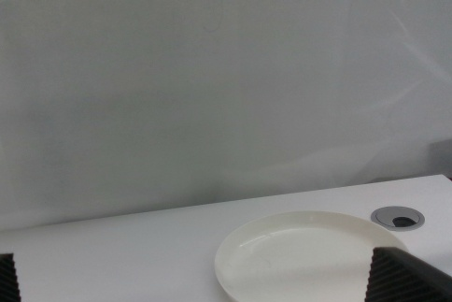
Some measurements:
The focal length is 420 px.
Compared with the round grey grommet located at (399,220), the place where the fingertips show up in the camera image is lower.
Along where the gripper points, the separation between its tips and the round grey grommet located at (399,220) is 34 centimeters.
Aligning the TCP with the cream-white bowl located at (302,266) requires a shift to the right.
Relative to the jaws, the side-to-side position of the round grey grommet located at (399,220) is 25 centimeters to the right.
